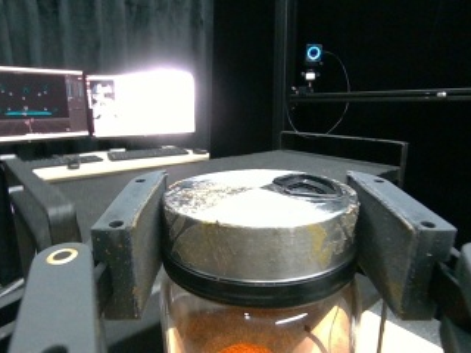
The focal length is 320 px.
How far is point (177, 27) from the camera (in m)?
2.05
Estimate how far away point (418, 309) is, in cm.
7.3
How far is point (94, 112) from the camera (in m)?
1.77
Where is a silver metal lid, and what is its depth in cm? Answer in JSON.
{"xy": [261, 222], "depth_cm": 7.4}
